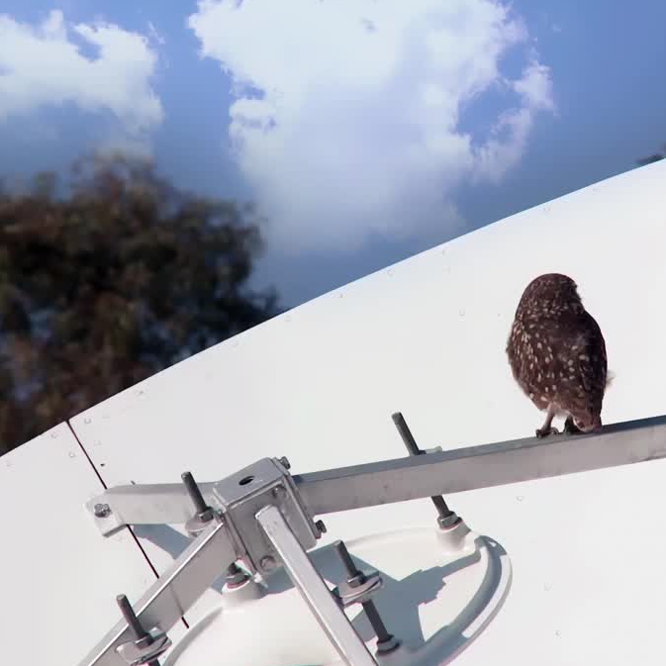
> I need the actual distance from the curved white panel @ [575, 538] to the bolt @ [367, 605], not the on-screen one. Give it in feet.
Looks like 2.2 feet.
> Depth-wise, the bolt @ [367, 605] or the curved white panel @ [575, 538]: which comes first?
The nearer one is the bolt.
